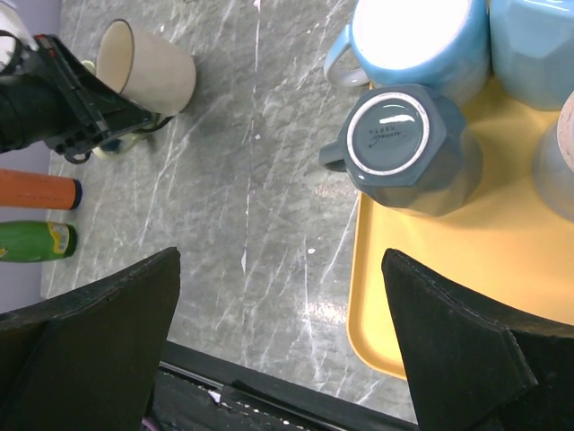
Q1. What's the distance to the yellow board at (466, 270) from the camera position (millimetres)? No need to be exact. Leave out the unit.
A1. 271

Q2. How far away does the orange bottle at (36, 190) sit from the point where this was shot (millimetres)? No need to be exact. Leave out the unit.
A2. 540

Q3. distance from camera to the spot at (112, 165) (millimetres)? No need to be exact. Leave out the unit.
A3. 551

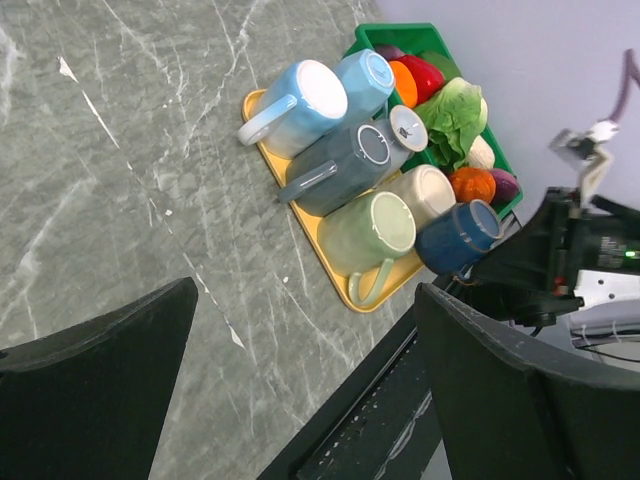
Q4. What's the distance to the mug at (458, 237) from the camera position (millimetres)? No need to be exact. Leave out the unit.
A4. 419

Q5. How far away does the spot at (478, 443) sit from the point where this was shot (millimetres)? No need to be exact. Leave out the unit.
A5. 88

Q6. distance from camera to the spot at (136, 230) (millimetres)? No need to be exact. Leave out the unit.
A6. 359

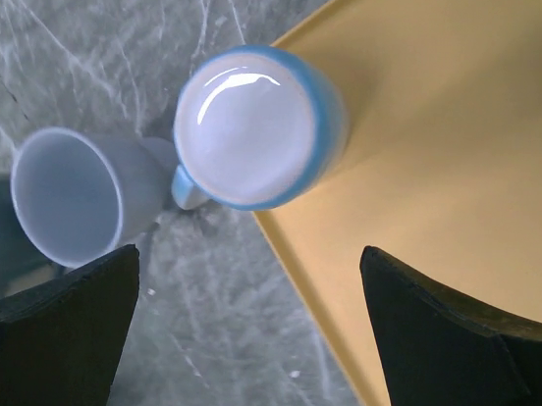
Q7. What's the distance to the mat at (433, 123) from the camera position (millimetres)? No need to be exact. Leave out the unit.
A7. 241

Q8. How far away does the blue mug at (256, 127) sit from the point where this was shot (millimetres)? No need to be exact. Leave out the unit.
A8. 184

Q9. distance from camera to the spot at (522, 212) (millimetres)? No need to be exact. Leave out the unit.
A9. 235

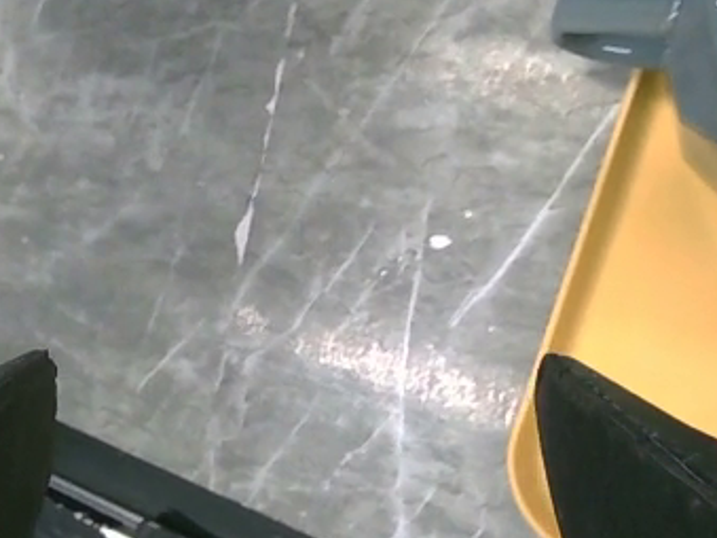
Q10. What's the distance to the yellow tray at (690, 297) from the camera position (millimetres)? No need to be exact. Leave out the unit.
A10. 283

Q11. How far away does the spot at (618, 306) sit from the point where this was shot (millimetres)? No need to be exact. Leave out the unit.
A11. 293

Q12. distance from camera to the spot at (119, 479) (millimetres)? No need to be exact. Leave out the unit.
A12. 392

